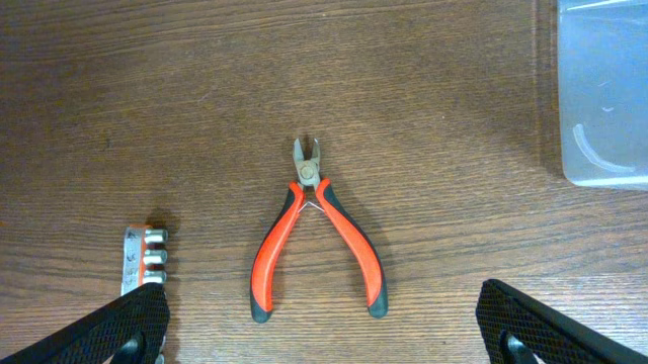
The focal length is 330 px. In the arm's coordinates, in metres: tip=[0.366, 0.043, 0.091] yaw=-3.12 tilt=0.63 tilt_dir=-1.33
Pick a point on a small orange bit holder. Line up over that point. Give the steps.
Small orange bit holder: at (142, 260)
Going straight down, the gripper lands at: (350, 267)
Gap right in the image: about -0.122 m
Gap up in the image: about 0.003 m
Image right, in the arm's axes = (cos(yaw), sin(yaw)) = (cos(-3.12), sin(-3.12)) = (-1.000, -0.022)
Image up, in the arm's axes = (-sin(yaw), cos(yaw)) = (0.022, -1.000)
Move = gap right * image right + gap up * image up = -0.122 * (-1.000, -0.022) + 0.003 * (0.022, -1.000) = (0.122, 0.000) m
New position = tip + move = (0.366, 0.043) + (0.122, 0.000) = (0.488, 0.043) m
Distance to move = sqrt(0.122^2 + 0.000^2) = 0.122 m
Already lined up (within 0.02 m)? 0.122 >= 0.02, so no
